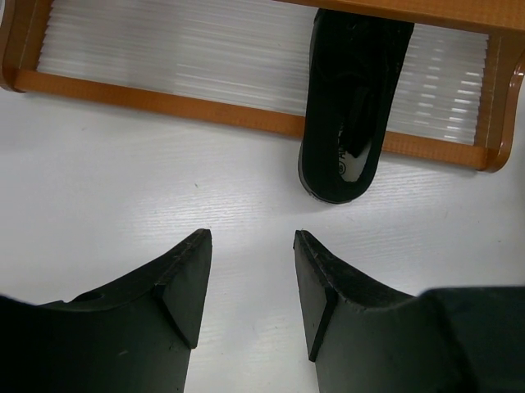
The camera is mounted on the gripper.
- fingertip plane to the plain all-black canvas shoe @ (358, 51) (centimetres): 15.8
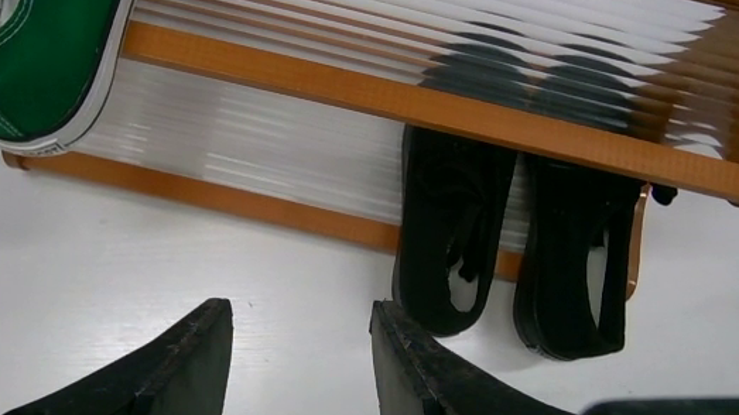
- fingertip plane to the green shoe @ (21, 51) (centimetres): 13.5
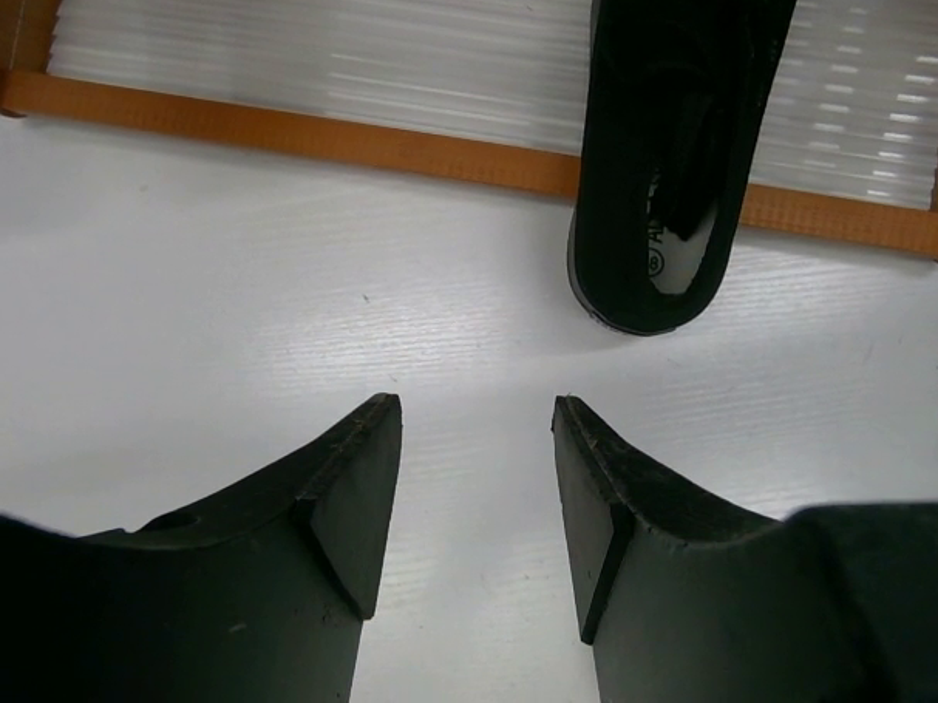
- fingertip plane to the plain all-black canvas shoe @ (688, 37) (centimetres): 13.8
